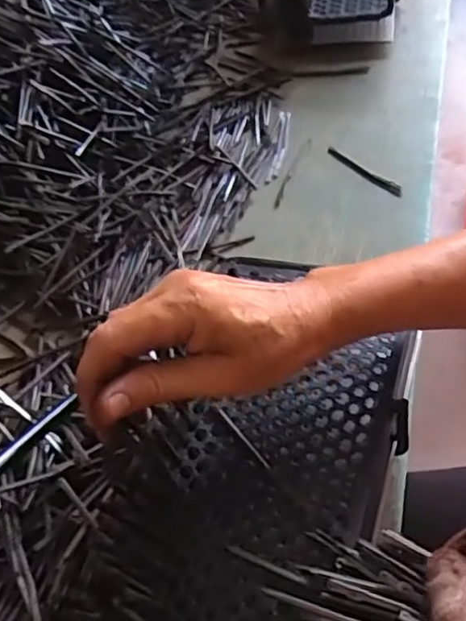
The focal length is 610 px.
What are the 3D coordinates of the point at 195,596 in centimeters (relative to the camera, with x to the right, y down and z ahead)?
(-1.7, 14.5, 31.8)

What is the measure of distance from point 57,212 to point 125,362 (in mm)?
361

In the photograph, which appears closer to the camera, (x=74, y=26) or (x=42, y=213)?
(x=42, y=213)

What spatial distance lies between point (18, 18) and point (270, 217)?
34.7 cm

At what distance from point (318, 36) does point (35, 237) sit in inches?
15.26

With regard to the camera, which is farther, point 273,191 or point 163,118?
point 163,118

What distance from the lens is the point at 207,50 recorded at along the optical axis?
0.753 metres

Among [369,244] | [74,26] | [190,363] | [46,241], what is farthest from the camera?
[74,26]

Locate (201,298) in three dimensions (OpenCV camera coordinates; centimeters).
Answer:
(-1.3, -0.6, 27.9)

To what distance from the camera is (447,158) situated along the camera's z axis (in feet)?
4.770

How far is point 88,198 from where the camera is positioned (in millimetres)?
611

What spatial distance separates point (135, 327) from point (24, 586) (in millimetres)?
230

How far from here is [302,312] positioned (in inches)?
11.87

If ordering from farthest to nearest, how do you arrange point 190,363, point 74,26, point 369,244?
point 74,26
point 369,244
point 190,363

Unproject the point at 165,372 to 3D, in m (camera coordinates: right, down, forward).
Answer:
(-0.029, 0.028, 0.286)

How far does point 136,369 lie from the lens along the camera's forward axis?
0.934ft

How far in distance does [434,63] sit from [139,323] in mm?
565

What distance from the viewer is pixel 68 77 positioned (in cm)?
64.9

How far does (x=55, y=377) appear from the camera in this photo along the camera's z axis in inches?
19.58

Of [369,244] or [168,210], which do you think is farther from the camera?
[168,210]

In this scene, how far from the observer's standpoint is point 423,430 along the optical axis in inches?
40.26

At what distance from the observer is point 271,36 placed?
0.744 meters

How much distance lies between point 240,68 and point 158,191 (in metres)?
0.224
